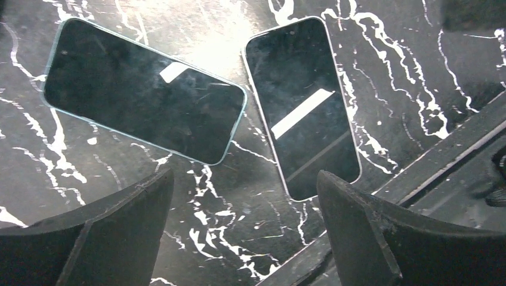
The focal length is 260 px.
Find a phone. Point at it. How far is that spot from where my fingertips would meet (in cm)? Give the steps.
Where the fingertips would meet: pixel (244, 176), depth ≈ 14.9 cm
Phone: pixel (116, 84), depth ≈ 20.5 cm
Forward = object depth − fingertip depth = 20.5 − 14.9 = 5.6 cm
Right of the fingertips ≈ -10.2 cm
Down from the fingertips ≈ -6.6 cm
Distance = √(forward² + right² + down²) = √(5.6² + (-10.2)² + (-6.6)²) = 13.4 cm
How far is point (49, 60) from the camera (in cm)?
19.8
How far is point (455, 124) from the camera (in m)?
0.244
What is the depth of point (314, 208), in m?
0.241
